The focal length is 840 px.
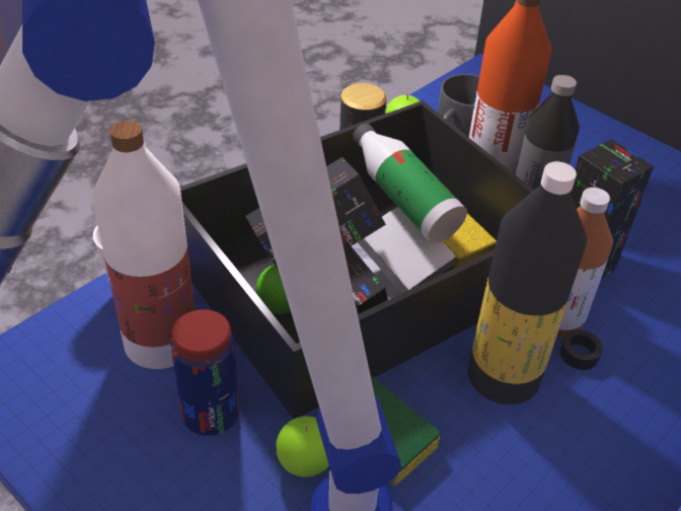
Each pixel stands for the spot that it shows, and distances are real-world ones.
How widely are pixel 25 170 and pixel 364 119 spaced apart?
0.791m

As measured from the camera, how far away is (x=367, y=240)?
1.075 meters

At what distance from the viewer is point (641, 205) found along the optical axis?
1253mm

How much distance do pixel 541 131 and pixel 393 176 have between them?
8.52 inches

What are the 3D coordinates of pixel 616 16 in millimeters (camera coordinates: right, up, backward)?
(435, 376, -1318)

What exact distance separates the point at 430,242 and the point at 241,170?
259mm

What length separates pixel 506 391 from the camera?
3.167ft

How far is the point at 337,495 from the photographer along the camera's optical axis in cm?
80.2

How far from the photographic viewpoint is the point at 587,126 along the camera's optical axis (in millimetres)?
1396

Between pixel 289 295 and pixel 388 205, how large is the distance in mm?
644

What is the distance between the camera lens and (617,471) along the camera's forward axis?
921mm

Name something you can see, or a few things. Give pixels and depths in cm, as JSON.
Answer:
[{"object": "bottle", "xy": [511, 82], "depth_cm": 110.9}]

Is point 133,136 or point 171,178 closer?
point 133,136

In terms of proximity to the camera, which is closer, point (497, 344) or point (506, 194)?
point (497, 344)

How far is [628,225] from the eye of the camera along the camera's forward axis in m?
1.085

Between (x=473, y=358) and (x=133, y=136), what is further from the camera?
(x=473, y=358)

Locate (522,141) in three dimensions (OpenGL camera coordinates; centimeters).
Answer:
(25.6, 16.1, -118.2)

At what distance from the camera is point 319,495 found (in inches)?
33.47
